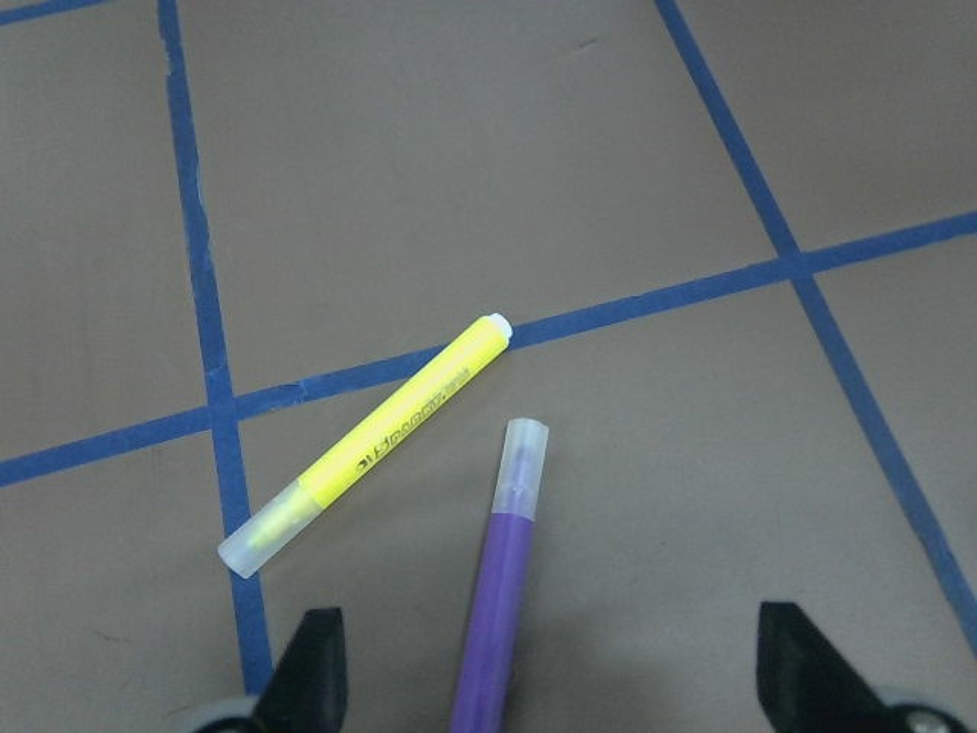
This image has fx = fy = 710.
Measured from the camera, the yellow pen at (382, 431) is 25 cm away.
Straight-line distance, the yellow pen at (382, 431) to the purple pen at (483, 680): 9 cm.
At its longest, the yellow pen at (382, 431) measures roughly 13 cm.
